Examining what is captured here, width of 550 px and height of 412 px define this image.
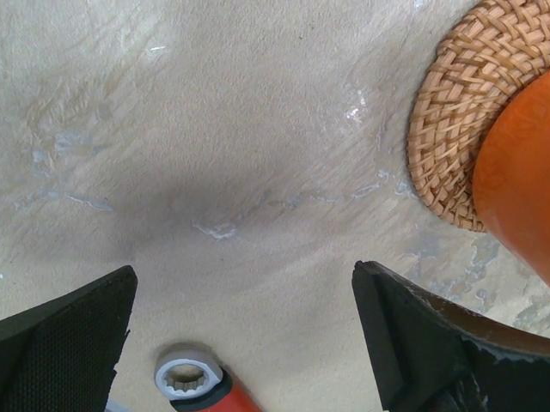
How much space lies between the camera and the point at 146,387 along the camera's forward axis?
0.196 m

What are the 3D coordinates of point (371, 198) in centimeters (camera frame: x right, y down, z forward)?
(4.2, -0.3, 16.2)

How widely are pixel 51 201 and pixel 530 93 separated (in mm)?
184

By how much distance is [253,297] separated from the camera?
0.177 m

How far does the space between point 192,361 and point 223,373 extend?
0.024m

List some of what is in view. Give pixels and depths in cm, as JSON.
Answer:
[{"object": "desk", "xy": [200, 130], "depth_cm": 13.6}]

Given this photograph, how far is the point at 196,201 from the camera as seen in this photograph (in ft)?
0.489

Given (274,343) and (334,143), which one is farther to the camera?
(274,343)

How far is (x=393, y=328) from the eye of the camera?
0.356ft

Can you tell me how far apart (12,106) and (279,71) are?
0.092 m

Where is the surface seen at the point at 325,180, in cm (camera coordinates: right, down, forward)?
(2.1, -1.0, 15.4)

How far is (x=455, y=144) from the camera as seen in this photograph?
0.497 feet

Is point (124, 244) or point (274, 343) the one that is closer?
point (124, 244)

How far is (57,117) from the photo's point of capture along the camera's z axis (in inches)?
4.97

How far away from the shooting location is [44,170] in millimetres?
134

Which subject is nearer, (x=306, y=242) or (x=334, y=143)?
(x=334, y=143)

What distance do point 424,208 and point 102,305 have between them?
0.137m

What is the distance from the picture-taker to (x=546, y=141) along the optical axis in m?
0.123
